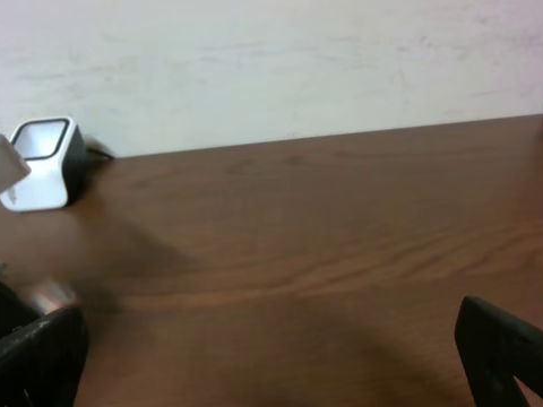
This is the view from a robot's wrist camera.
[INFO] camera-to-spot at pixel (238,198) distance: 0.467 m.
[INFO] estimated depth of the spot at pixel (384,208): 0.425 m.
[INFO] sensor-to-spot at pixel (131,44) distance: 0.519 m.
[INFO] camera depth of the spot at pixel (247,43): 0.537 m.
